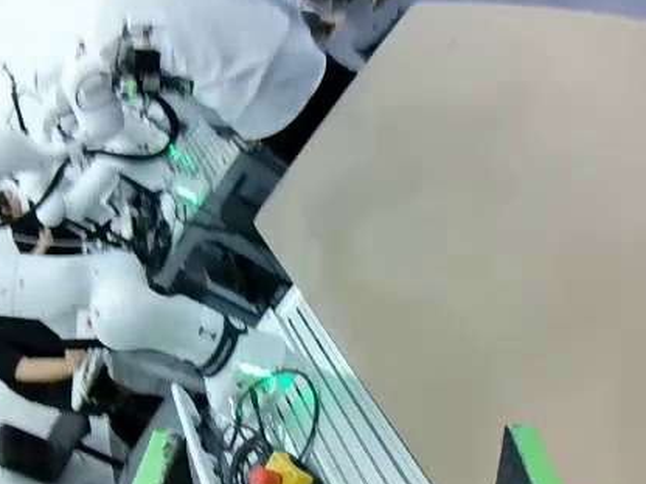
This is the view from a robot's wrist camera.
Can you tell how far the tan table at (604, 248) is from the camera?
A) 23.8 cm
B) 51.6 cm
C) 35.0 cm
B
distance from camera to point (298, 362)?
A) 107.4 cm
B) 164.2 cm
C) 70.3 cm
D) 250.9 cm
A
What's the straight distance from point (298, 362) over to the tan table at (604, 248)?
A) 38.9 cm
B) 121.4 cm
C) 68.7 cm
C
